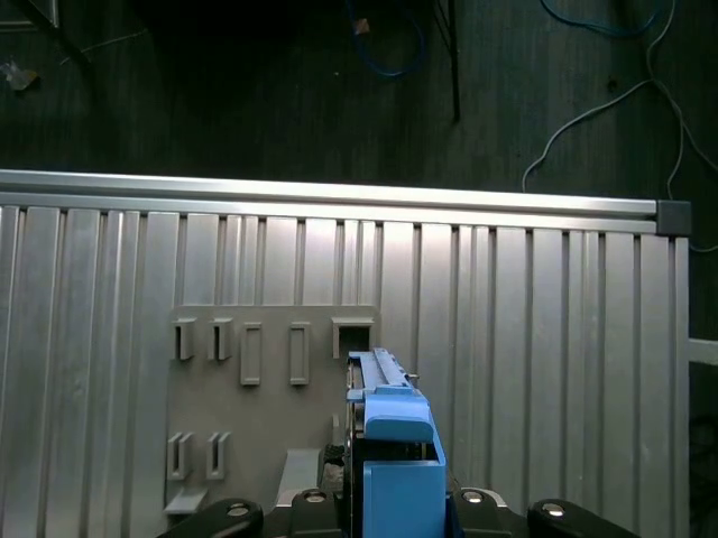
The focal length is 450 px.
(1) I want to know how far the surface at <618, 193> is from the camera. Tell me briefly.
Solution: Close to 1.35 m.
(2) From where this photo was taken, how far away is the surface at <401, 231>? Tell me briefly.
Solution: I'd estimate 0.46 m.
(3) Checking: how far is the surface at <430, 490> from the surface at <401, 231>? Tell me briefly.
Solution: Somewhere around 0.37 m.
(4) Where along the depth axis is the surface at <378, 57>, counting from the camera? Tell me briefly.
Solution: 1.32 m or so.
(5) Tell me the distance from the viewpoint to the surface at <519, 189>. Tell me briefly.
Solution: 1.33 m or so.
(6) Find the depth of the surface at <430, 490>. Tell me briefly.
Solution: Maybe 0.11 m.
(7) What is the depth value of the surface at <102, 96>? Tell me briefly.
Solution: Estimated at 1.27 m.
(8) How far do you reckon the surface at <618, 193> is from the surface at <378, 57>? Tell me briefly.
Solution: 0.84 m or so.
